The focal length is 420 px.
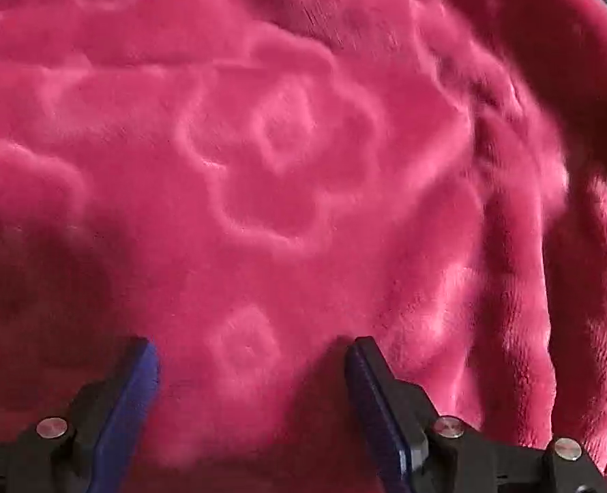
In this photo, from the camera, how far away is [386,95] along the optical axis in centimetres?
14.3

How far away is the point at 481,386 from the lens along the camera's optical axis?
0.405 feet

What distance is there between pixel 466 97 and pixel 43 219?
157 millimetres

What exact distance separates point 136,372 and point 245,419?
0.034m

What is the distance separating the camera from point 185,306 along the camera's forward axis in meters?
0.113

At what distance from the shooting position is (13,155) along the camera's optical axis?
112 millimetres

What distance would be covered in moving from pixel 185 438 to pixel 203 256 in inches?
2.02

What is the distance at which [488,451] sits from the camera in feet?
0.231

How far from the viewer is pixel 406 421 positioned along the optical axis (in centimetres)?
8.2

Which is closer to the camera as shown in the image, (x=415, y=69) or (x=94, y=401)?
(x=94, y=401)

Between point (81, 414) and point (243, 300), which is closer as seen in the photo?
point (81, 414)

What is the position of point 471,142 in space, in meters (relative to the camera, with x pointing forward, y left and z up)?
(0.147, -0.064, 0.038)

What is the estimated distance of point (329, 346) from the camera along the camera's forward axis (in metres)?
0.119

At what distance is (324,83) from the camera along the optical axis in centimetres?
14.0

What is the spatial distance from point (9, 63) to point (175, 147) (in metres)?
0.080

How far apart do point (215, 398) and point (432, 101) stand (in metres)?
0.125

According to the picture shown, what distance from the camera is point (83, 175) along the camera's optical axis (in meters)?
0.114

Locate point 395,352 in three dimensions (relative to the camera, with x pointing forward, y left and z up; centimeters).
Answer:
(12.0, -2.7, -3.1)

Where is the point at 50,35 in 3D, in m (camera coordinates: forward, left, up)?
(0.126, 0.094, 0.081)
